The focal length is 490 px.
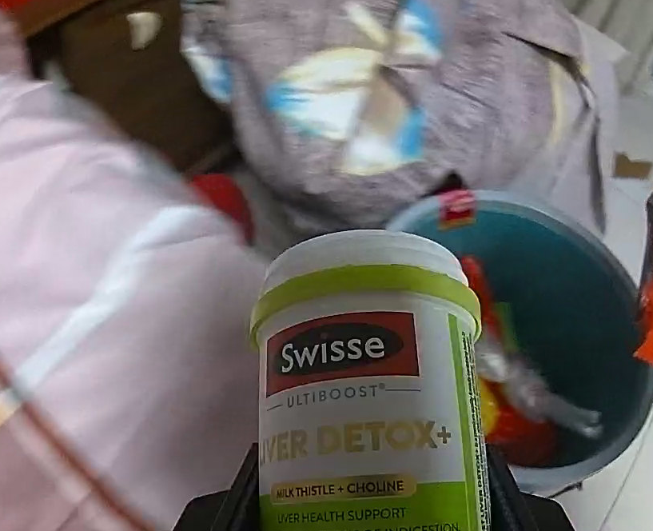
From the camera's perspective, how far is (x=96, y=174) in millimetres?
248

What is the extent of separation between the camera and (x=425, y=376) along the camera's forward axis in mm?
88

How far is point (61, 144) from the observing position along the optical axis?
0.250m

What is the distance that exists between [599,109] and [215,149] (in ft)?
1.816

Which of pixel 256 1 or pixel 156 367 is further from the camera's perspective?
pixel 256 1

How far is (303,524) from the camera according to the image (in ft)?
0.257

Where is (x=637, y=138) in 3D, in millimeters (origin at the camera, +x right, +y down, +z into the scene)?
(878, -399, 1184)

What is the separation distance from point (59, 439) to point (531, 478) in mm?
256

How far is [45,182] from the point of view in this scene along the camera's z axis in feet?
0.795

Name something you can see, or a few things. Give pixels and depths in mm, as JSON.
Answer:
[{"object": "blue bin", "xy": [626, 409], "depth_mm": 293}, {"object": "pink blanket", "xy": [10, 297], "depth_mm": 228}, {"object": "Swisse pill bottle", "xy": [374, 457], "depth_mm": 79}]

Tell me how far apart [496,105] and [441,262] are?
13.02 inches

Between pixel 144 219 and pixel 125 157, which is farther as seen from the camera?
pixel 125 157

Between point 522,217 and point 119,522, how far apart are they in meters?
0.360

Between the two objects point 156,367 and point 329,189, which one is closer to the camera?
point 156,367

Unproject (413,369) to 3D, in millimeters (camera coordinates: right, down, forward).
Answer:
(16, 19, 87)

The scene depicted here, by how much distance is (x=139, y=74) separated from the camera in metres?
0.546

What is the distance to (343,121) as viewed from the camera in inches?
14.42

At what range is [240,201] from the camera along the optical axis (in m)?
0.791
